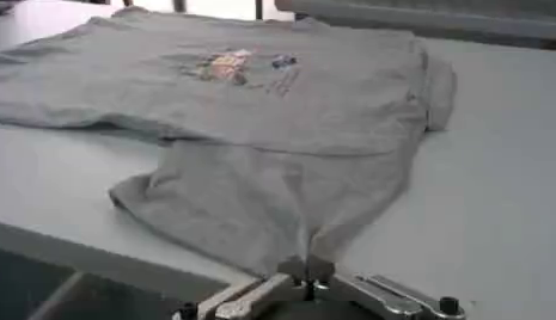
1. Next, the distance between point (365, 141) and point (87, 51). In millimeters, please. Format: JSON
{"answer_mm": 423}
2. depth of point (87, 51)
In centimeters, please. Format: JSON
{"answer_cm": 56.6}
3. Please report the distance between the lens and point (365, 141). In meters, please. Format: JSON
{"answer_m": 0.350}
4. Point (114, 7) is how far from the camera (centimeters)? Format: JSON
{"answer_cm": 82.1}
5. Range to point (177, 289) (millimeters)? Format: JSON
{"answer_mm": 234}
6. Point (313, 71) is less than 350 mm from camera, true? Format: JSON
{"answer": false}
